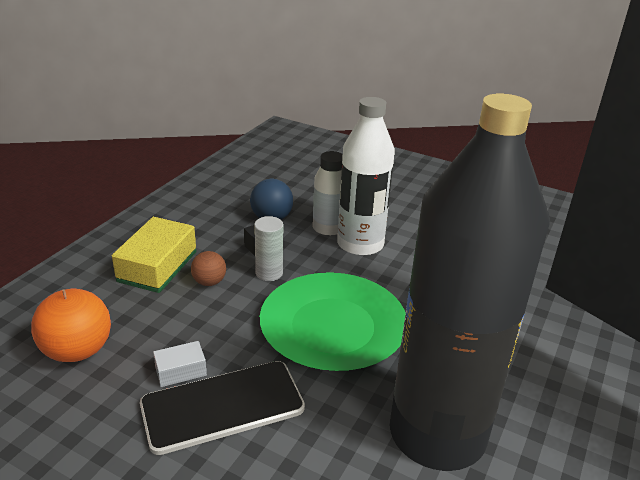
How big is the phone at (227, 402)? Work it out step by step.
Actual size ~ 13.9 cm
Endpoints: (145, 426), (294, 384)
Size in pixels = sqrt((294 - 145)**2 + (426 - 384)**2) = 155 px
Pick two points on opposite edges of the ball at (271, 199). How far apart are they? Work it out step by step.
Actual size ~ 5.4 cm
Endpoints: (250, 199), (292, 199)
Size in pixels = 292 - 250 = 42 px
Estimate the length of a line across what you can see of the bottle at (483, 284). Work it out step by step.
Actual size ~ 8.4 cm
Endpoints: (413, 265), (528, 297)
Size in pixels = sqrt((528 - 413)**2 + (297 - 265)**2) = 119 px
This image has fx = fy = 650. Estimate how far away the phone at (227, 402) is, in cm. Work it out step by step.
Distance = focal length * actual size / size in pixels = 650 * 13.9 / 155 = 58.3 cm
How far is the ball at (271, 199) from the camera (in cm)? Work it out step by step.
Distance = focal length * actual size / size in pixels = 650 * 5.4 / 42 = 83.6 cm
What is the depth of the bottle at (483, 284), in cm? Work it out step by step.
Distance = focal length * actual size / size in pixels = 650 * 8.4 / 119 = 45.9 cm
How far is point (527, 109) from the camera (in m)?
0.399
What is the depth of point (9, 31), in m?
2.778
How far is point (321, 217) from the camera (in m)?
0.825
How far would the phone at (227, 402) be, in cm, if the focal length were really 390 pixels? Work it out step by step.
Distance = focal length * actual size / size in pixels = 390 * 13.9 / 155 = 35.0 cm
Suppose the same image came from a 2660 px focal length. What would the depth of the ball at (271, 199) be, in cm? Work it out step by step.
Distance = focal length * actual size / size in pixels = 2660 * 5.4 / 42 = 342.0 cm
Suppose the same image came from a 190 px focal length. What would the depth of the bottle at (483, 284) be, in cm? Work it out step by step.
Distance = focal length * actual size / size in pixels = 190 * 8.4 / 119 = 13.4 cm
